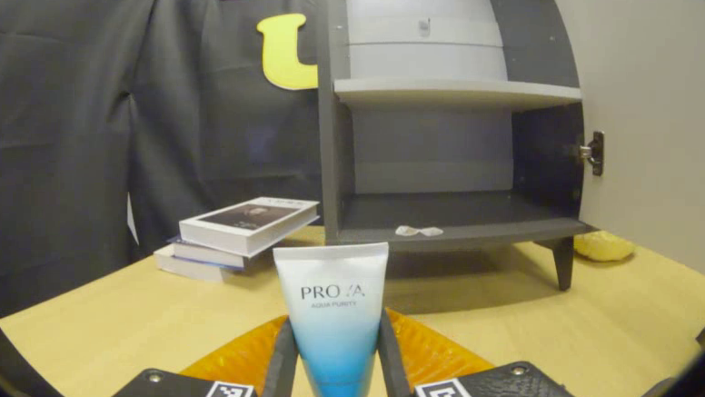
**Question:** Determine whether pixel x=518, y=108 is positioned at a distance of less than 14 inches from the camera.
**Answer:** Yes

**Question:** I want the one farther from the camera, pixel x=556, y=122 or the held tube seen at x=332, y=324.
**Answer:** Pixel x=556, y=122

**Question:** Not the pixel distance, the real one: how far is pixel x=275, y=169 from the held tube seen at x=332, y=324? No need to be exact.
**Answer:** Approx. 10 inches

**Question:** How much distance separates the camera from pixel x=275, y=169? No need to be exact.
**Answer:** Approx. 13 inches

**Question:** Tell me the distance from the viewpoint to pixel x=214, y=322. No need to be exact.
**Answer:** Approx. 5 inches

